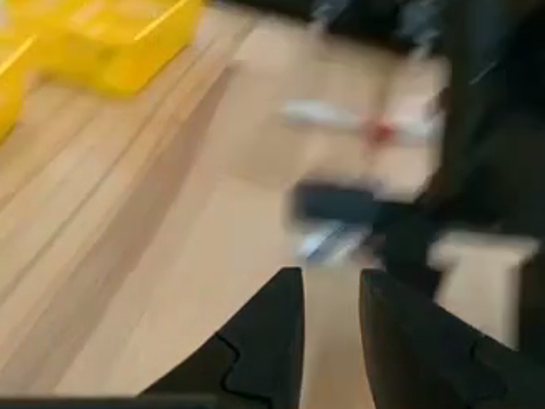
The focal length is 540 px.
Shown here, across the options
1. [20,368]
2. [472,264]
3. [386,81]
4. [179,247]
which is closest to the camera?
[20,368]

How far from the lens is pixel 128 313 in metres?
0.274

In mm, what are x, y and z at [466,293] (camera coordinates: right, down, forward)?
(116, 53, 317)

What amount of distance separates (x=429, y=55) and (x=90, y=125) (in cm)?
34.7

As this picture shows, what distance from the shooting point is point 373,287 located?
94 mm

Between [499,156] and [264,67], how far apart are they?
31.1 cm

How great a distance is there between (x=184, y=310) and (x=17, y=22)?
25.4cm

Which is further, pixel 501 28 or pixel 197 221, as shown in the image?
pixel 197 221

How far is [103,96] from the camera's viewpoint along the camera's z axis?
0.412 metres

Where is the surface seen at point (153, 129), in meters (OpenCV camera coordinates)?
(-0.086, -0.054, 0.391)

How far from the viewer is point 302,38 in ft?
1.761

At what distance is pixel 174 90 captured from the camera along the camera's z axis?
433mm

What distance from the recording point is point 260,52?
1.649 feet

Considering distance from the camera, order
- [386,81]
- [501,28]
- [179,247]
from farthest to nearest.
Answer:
[386,81]
[179,247]
[501,28]

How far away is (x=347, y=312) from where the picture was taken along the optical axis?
29.4 cm

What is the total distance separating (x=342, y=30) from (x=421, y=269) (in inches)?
15.41

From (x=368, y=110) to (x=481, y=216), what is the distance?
9.79 inches

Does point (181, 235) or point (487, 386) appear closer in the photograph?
point (487, 386)

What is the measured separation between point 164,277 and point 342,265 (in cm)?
10.3

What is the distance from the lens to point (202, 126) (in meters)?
0.402

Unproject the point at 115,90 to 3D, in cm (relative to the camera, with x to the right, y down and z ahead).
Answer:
(-12.0, -8.7, 41.0)

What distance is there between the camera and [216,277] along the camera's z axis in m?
0.299
